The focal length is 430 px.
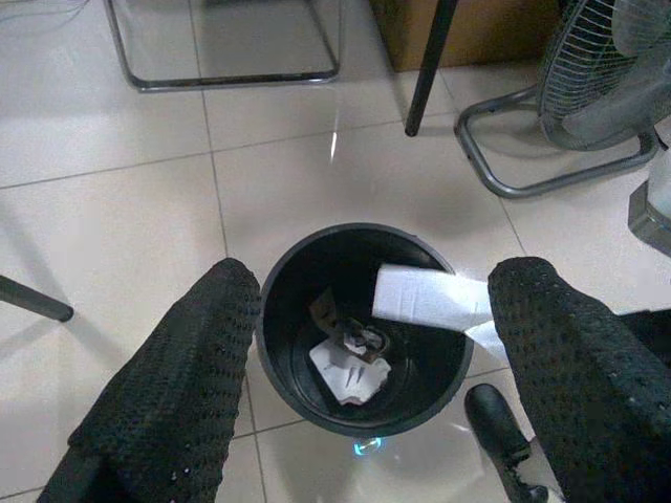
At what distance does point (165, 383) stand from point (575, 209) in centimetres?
96.7

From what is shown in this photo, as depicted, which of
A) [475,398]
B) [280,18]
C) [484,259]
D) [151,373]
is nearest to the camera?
[151,373]

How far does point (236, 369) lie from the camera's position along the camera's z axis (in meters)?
0.09

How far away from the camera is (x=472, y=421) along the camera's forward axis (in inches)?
26.87

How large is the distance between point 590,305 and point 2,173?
41.31 inches

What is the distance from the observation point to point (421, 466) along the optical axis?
66.1cm

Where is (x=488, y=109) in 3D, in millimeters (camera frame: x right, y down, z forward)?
(332, -318, 932)

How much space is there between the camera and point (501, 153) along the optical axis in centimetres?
91.3

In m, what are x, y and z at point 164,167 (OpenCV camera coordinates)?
(-0.351, -0.175, 0.857)

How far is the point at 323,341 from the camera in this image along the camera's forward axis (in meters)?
0.70

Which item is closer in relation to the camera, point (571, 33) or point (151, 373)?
point (151, 373)

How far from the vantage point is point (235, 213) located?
0.83 meters

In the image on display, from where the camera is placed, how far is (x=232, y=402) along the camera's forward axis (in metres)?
0.08

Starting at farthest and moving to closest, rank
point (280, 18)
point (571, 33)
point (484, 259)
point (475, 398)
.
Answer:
1. point (280, 18)
2. point (484, 259)
3. point (475, 398)
4. point (571, 33)

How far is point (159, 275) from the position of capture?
765mm

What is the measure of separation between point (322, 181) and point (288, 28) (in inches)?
17.49

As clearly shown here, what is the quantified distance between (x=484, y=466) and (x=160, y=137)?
86.1 cm

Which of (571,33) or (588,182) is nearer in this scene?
(571,33)

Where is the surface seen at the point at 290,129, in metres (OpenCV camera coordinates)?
(-0.100, -0.266, 0.909)

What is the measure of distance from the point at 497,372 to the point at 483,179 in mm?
383

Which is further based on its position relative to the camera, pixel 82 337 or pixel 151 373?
pixel 82 337

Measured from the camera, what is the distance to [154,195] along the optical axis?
83.2 centimetres

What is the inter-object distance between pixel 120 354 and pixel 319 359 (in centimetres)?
33.0
